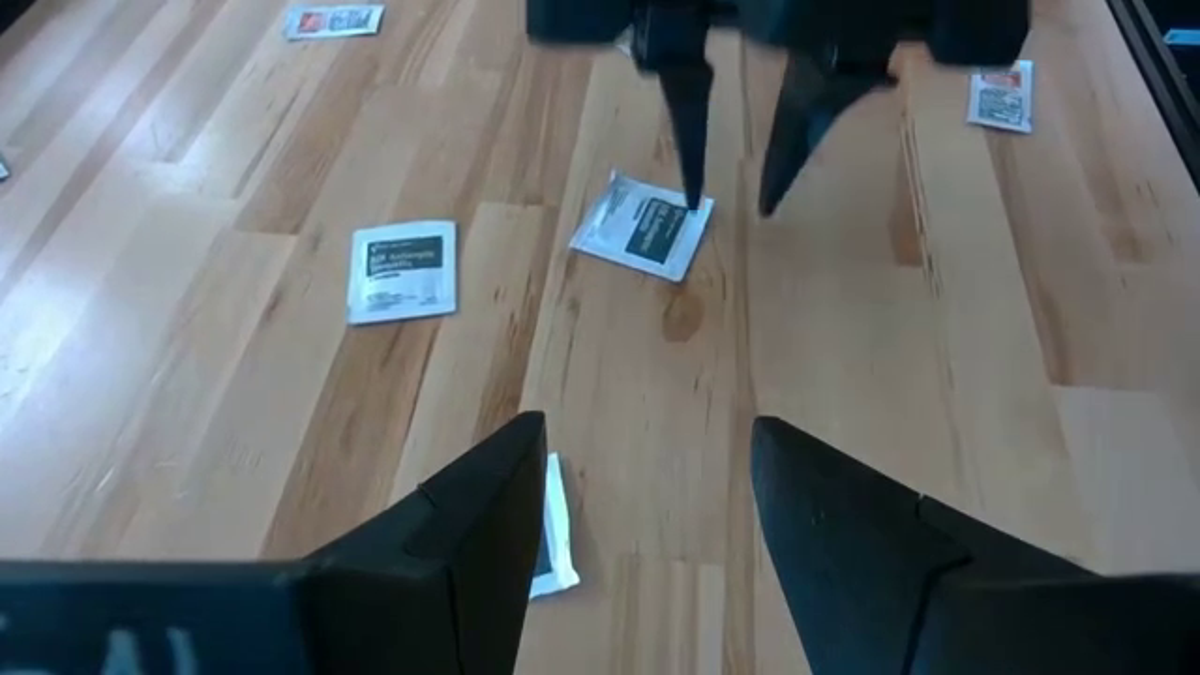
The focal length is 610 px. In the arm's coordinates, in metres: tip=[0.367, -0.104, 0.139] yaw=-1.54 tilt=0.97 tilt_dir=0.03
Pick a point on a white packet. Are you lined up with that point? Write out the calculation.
White packet: at (402, 255)
Going straight down, the gripper lands at: (635, 608)
Offset right in the picture ≈ -0.111 m
Offset up in the picture ≈ 0.161 m
Picture right, in the arm's axes = (cos(yaw), sin(yaw)) = (cos(-1.54), sin(-1.54)) = (0.031, -1.000)
Picture up, in the arm's axes = (-sin(yaw), cos(yaw)) = (1.000, 0.031)
Move = offset right × picture right + offset up × picture up = -0.111 × (0.031, -1.000) + 0.161 × (1.000, 0.031) = (0.158, 0.116) m
New position = tip + move = (0.367, -0.104) + (0.158, 0.116) = (0.525, 0.012) m
Length of the move = √(0.158² + 0.116²) = 0.196 m
Lined up (within 0.02 m)? 0.196 ≥ 0.02, so no
